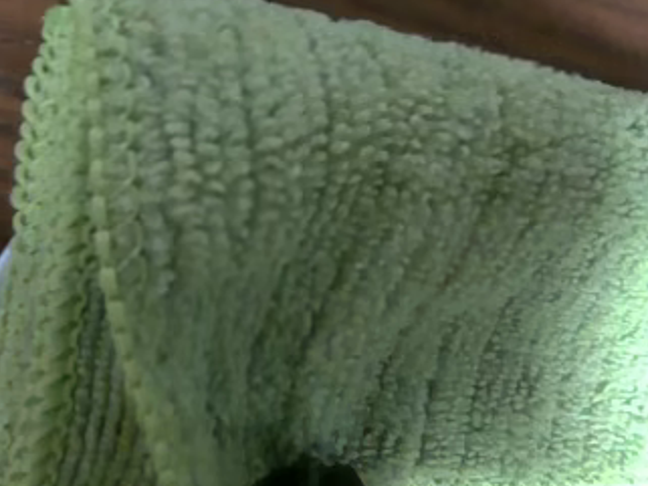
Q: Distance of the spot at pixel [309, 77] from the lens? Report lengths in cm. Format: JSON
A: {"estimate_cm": 8.0}
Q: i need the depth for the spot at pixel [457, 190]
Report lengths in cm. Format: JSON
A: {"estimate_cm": 9.0}
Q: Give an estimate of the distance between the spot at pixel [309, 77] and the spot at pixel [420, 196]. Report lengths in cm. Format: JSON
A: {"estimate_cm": 2.1}
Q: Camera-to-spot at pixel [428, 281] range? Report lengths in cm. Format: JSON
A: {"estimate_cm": 9.2}
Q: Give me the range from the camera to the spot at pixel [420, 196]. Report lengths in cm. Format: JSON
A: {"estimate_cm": 8.8}
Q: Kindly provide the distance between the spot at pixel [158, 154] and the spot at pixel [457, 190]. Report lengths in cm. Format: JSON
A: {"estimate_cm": 4.0}
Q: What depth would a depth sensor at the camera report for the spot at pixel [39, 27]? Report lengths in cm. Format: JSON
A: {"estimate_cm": 7.9}
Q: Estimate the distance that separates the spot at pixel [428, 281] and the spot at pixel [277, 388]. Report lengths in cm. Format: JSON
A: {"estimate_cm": 2.6}
